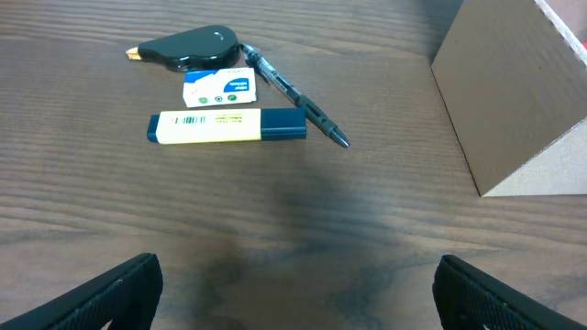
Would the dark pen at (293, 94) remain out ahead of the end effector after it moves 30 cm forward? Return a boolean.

False

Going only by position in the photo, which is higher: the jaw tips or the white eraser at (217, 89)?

The white eraser at (217, 89).

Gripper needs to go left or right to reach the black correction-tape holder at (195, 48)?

Left.

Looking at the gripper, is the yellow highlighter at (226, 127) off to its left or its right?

Left.

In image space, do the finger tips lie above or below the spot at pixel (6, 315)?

Above.

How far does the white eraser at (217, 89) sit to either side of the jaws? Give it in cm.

6.1 cm left.

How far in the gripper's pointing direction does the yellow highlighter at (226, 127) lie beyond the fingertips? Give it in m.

0.134 m.

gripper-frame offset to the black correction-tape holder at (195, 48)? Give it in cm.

8.6 cm left / 5.1 cm up / 20.1 cm forward.

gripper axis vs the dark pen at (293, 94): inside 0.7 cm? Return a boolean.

False

